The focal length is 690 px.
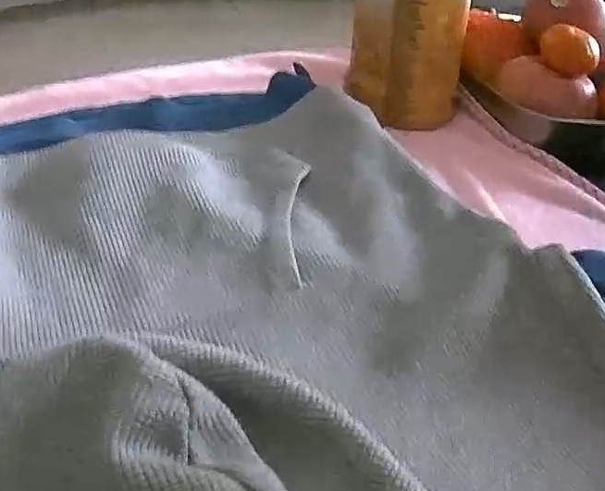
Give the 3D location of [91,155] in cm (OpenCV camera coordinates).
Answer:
(-11.8, -5.5, 38.2)

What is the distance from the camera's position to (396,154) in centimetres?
39.9

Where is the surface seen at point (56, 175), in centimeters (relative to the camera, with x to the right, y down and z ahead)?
(-13.5, -4.3, 37.0)

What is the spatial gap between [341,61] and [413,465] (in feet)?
1.33

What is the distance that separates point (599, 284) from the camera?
1.029 feet

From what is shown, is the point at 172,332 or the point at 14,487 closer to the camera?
the point at 14,487

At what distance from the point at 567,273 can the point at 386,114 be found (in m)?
0.22

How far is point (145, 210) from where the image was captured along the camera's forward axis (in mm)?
347

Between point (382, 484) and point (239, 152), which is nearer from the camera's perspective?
point (382, 484)

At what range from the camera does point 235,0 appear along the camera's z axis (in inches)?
85.23

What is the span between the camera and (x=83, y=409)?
20.7 centimetres

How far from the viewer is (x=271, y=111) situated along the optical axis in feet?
1.53

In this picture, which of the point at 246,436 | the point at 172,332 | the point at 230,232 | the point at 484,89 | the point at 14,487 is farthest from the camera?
the point at 484,89

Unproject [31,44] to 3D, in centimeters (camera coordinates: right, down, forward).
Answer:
(-73.2, -59.7, 179.2)

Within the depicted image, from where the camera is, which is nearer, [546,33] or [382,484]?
[382,484]

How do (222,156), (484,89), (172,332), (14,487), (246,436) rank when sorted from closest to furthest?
(14,487) → (246,436) → (172,332) → (222,156) → (484,89)

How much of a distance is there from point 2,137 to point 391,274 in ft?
0.91

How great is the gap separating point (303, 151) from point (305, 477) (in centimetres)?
23.2

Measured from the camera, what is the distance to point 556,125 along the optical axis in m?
0.47

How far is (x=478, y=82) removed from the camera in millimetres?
506

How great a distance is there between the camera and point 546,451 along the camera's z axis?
24.4cm

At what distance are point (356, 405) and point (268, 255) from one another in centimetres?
9.4

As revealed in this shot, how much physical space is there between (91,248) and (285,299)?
0.10m
